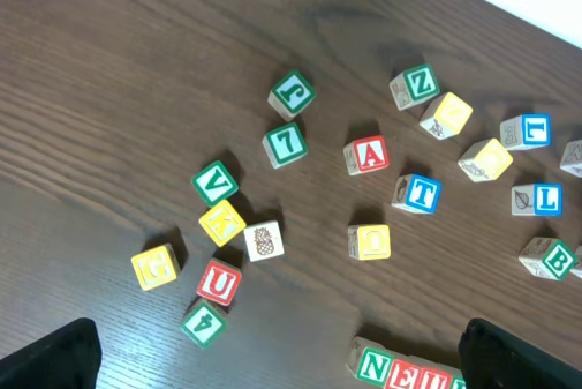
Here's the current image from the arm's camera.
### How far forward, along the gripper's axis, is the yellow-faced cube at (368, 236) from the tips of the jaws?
22.1 cm

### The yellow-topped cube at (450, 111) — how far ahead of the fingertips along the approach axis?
28.4 cm

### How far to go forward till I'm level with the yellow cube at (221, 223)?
21.1 cm

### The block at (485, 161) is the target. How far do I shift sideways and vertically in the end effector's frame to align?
19.8 cm right; 4.3 cm down

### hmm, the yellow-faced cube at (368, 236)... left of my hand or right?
right

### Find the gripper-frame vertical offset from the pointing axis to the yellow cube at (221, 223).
8.0 cm down

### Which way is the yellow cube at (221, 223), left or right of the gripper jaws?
left

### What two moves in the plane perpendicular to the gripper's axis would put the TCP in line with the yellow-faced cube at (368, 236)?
8.2 cm right; 9.8 cm down

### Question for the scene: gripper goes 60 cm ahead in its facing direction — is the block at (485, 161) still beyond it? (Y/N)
N

